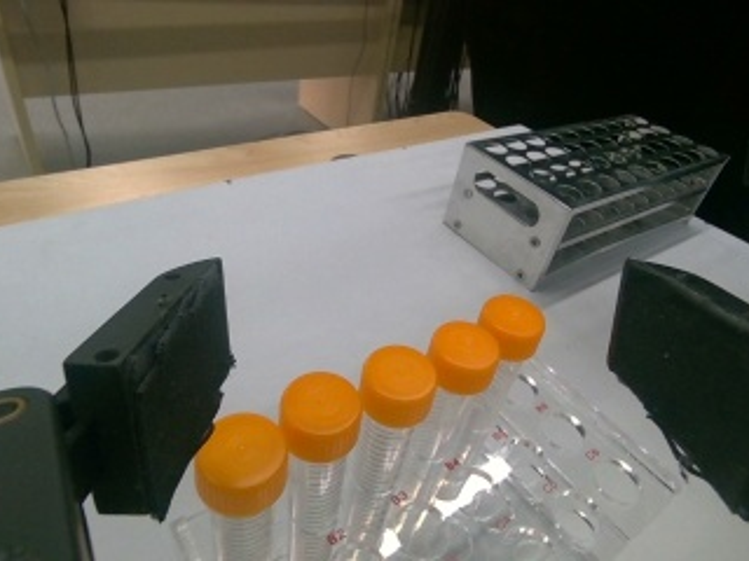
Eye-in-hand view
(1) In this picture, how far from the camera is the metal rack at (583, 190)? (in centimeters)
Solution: 35.5
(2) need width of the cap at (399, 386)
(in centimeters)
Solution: 2.0
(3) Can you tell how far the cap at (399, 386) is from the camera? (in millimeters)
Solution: 134
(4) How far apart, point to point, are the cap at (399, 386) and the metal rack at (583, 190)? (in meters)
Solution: 0.279
